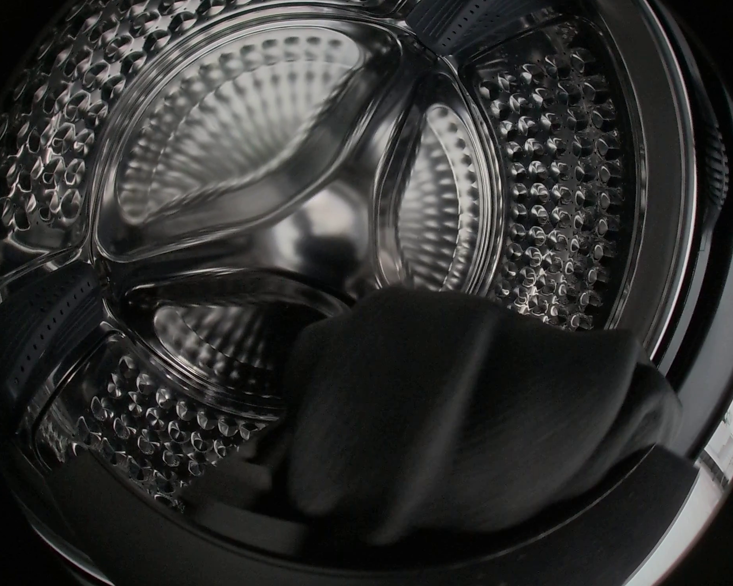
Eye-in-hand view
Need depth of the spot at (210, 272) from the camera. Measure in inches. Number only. 6.0
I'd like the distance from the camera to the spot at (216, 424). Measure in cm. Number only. 18.8
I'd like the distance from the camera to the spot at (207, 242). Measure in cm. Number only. 14.2
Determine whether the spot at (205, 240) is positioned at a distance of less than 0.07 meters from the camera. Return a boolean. false
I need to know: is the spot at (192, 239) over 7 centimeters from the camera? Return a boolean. true
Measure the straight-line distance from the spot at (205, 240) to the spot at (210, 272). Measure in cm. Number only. 2.7
